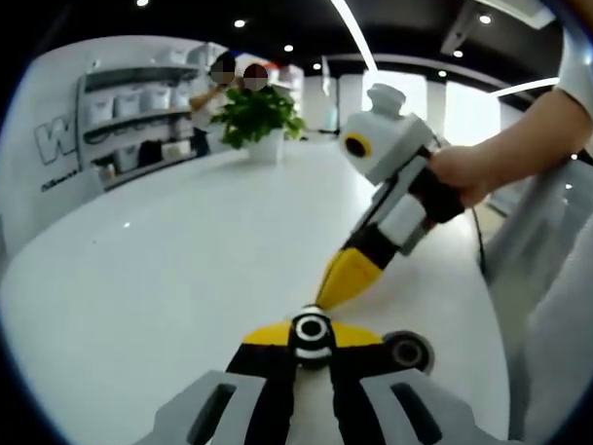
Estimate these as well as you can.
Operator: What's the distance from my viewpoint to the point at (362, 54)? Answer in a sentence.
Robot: The estimated depth of the point at (362, 54) from the camera is 296.4 centimeters.
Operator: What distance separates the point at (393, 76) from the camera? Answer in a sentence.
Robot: The image puts the point at (393, 76) at a depth of 372.4 centimeters.
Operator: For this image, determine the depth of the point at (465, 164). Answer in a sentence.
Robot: Along the camera's viewing axis, the point at (465, 164) is 13.0 centimeters out.
